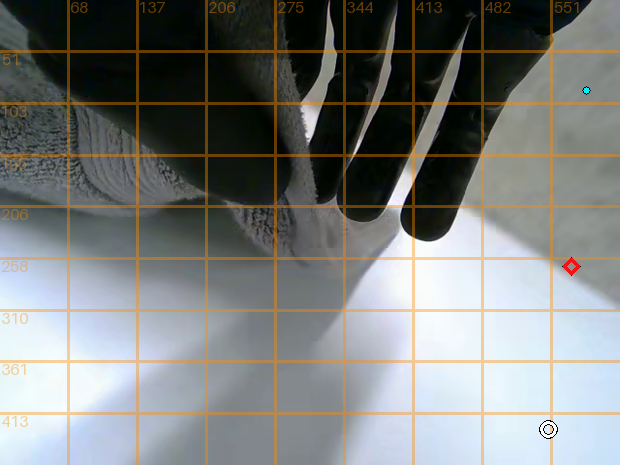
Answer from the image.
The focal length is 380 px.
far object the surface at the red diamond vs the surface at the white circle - The surface at the red diamond
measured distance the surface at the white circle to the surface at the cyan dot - 0.451 m
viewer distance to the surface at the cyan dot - 0.510 m
